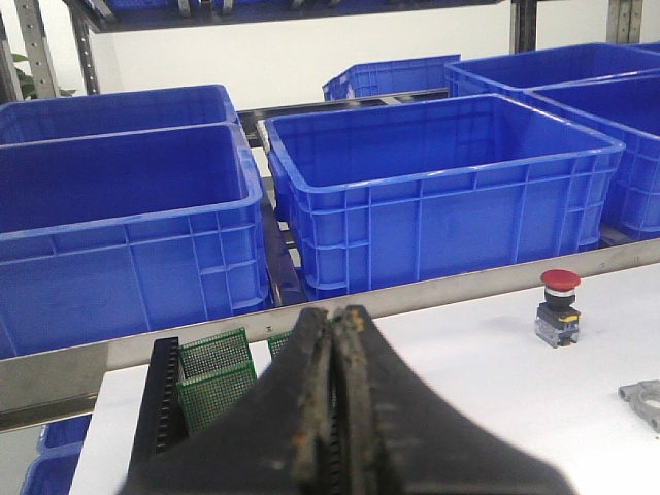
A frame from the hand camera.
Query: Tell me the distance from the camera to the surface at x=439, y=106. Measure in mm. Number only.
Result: 888
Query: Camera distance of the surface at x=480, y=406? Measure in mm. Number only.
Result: 473
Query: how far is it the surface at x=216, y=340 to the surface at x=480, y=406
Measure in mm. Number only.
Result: 250
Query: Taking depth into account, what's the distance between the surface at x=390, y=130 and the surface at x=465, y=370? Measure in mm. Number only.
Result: 477
